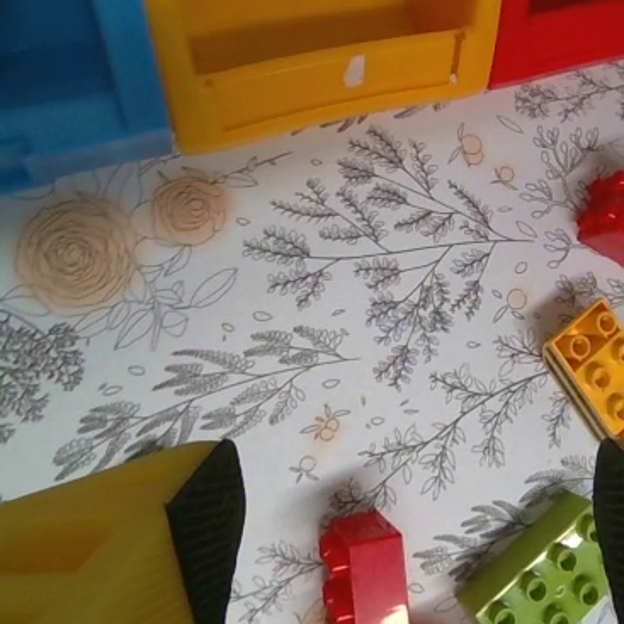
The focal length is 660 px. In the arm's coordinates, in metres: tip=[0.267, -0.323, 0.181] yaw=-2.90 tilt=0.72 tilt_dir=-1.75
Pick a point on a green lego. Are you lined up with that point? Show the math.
Green lego: at (543, 585)
Spot straight below the gripper: (269, 402)
Offset right in the picture ≈ 0.099 m
Offset up in the picture ≈ -0.070 m
Picture right, in the arm's axes = (cos(yaw), sin(yaw)) = (cos(-2.90), sin(-2.90)) = (-0.971, -0.239)
Picture up, in the arm's axes = (-sin(yaw), cos(yaw)) = (0.239, -0.971)
Move = offset right * picture right + offset up * picture up = 0.099 * (-0.971, -0.239) + (-0.070) * (0.239, -0.971) = (-0.113, 0.044) m
New position = tip + move = (0.267, -0.323) + (-0.113, 0.044) = (0.154, -0.279) m
Length of the move = sqrt((-0.113)^2 + 0.044^2) = 0.121 m
Lined up (within 0.02 m)? 0.121 >= 0.02, so no
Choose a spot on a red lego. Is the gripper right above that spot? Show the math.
Red lego: at (366, 567)
Spot straight below the gripper: (269, 402)
Offset right in the picture ≈ 0.029 m
Offset up in the picture ≈ -0.053 m
Picture right, in the arm's axes = (cos(yaw), sin(yaw)) = (cos(-2.90), sin(-2.90)) = (-0.971, -0.239)
Picture up, in the arm's axes = (-sin(yaw), cos(yaw)) = (0.239, -0.971)
Move = offset right * picture right + offset up * picture up = 0.029 * (-0.971, -0.239) + (-0.053) * (0.239, -0.971) = (-0.041, 0.045) m
New position = tip + move = (0.267, -0.323) + (-0.041, 0.045) = (0.226, -0.278) m
Length of the move = sqrt((-0.041)^2 + 0.045^2) = 0.061 m
Lined up (within 0.02 m)? 0.061 >= 0.02, so no
